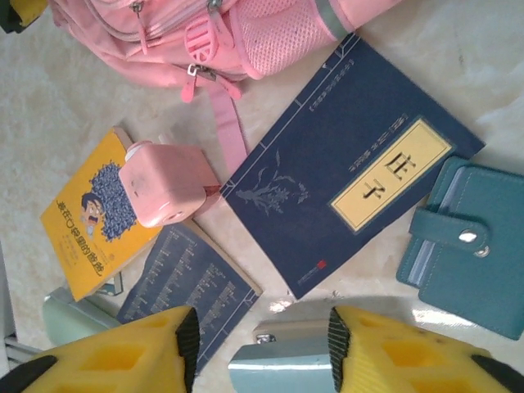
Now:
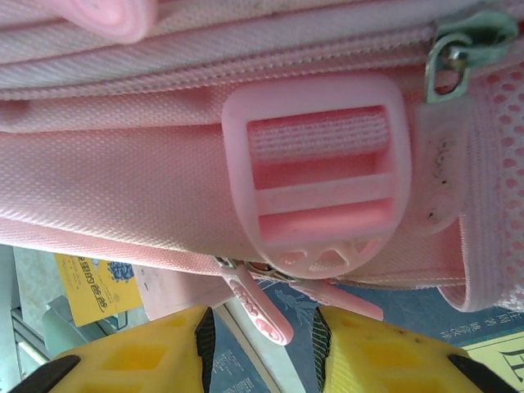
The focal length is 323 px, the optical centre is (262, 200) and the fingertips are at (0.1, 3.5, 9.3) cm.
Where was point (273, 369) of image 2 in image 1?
[248, 269]
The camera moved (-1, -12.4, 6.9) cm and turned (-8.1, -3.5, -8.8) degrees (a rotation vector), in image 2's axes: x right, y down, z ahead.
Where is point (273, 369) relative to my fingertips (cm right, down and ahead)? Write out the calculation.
In image 1: (248, 269)
Lens distortion: small
Without the rotation = (248, 269) rotated by (8.1, 3.5, 8.8) degrees = (261, 221)
Shift in y = 221 - 369 = -148 px
Pixels from centre = 221 - 200 = 21 px
Depth = (focal length * move down - pixels from centre * move ahead) / shift = (323 * (-12.4) - 21 * 6.9) / (-148) = (-4005.2 - 144.9) / (-148) = -4150.1 / (-148) = 28.0 cm
Right of the camera ≈ 1.0 cm
Down from the camera ≈ 14.8 cm
From the fingertips = (right, down, depth) - fingertips = (1.0, 14.8, 28.0) - (0.1, 3.5, 9.3) = (0.9, 11.3, 18.7) cm
Between the fingers? no
